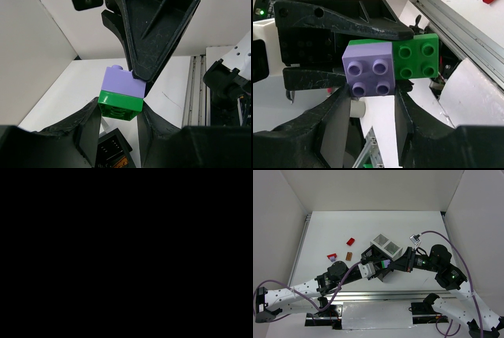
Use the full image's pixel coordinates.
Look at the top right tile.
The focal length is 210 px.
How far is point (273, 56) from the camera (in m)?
0.201
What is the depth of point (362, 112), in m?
1.001
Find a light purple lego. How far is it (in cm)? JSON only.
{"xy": [370, 66], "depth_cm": 13.2}
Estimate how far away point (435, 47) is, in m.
0.138
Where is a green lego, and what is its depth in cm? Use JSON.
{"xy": [417, 56], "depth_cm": 14.1}
